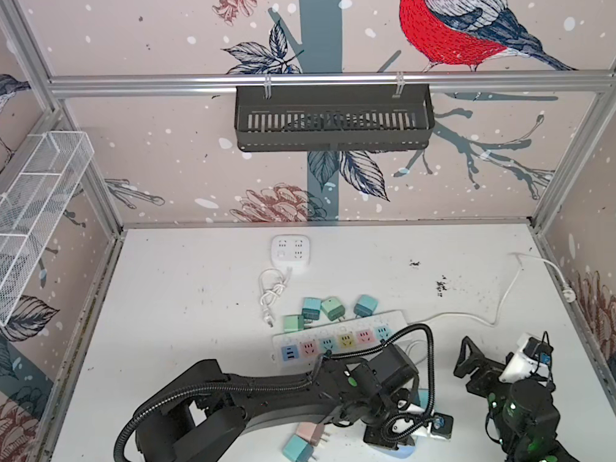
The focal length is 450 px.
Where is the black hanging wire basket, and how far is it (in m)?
(269, 119), 0.958 m
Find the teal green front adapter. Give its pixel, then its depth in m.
(302, 453), 0.822 m
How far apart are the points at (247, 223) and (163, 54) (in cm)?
49.7
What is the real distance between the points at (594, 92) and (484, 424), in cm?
75.6
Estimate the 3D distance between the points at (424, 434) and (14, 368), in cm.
77.5
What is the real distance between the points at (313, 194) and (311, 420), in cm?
73.6
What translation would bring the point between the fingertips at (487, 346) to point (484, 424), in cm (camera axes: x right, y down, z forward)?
-3.3, 12.4, -6.9
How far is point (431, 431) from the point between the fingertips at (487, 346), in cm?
23.7
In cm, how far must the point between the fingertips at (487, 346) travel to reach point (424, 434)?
23.9
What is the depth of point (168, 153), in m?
1.104
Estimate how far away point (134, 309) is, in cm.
106.5
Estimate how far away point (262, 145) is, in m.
0.931
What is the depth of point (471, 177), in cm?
117.1
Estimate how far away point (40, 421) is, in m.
0.942
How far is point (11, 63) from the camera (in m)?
0.879
